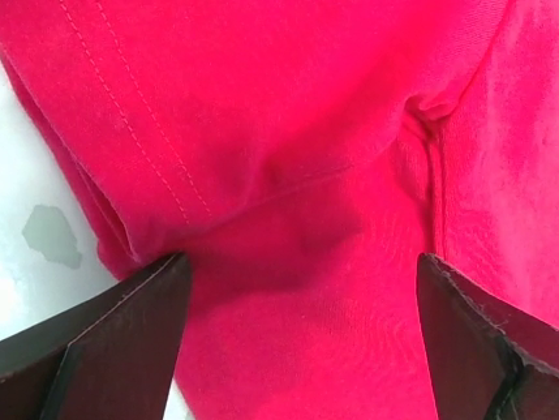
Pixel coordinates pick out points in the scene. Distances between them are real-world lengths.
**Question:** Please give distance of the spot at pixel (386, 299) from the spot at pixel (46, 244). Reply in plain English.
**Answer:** Just about 10.8 cm.

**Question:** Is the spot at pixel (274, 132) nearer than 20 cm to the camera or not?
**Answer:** yes

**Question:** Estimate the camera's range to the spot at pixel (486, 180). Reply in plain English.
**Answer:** 17.4 cm, roughly.

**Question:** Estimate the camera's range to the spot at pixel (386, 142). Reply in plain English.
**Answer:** 15.7 cm or so.

